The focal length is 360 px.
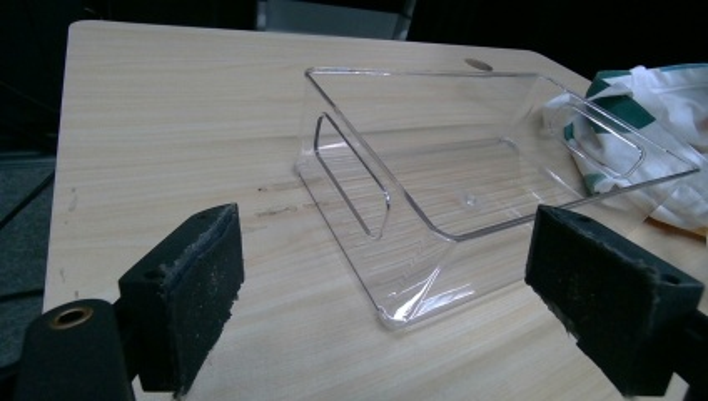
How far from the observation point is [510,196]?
1.062 ft

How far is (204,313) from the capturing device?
0.246 feet

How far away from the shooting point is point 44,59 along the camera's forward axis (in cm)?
108.7

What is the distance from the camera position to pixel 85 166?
0.241m

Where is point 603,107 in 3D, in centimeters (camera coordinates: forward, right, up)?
(36.2, 25.1, 9.4)

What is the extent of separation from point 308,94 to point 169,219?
0.119 m

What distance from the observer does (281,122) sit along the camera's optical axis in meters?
0.331

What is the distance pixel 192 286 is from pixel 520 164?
365 mm

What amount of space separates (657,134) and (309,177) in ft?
1.062

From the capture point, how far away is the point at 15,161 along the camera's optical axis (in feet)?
3.810

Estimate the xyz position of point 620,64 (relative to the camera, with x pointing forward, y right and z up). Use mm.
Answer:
(1202, 890, 456)

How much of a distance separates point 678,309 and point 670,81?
0.454 m

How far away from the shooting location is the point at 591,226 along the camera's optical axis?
8.4 centimetres

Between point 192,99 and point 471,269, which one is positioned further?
point 192,99

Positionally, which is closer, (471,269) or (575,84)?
(471,269)

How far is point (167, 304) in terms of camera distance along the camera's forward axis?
6.2 cm

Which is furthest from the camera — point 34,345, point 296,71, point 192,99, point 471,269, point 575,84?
point 575,84
